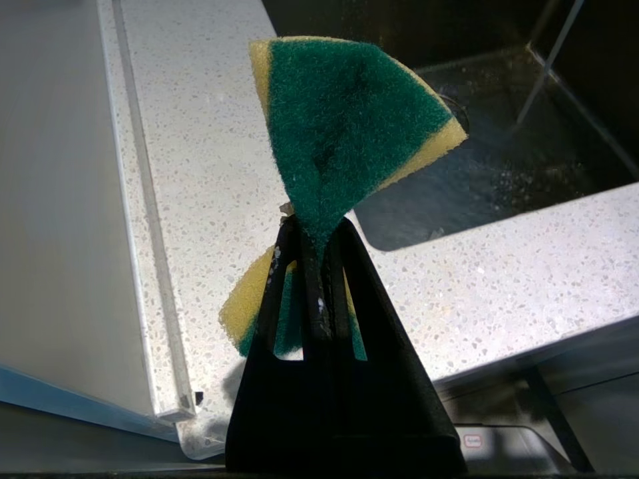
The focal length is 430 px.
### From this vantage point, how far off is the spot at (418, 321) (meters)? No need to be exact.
0.32

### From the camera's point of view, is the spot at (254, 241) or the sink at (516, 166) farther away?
sink at (516, 166)

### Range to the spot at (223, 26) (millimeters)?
469

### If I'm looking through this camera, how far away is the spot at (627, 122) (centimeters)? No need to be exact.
68

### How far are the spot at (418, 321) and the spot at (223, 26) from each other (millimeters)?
374

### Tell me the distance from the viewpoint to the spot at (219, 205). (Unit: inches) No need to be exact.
14

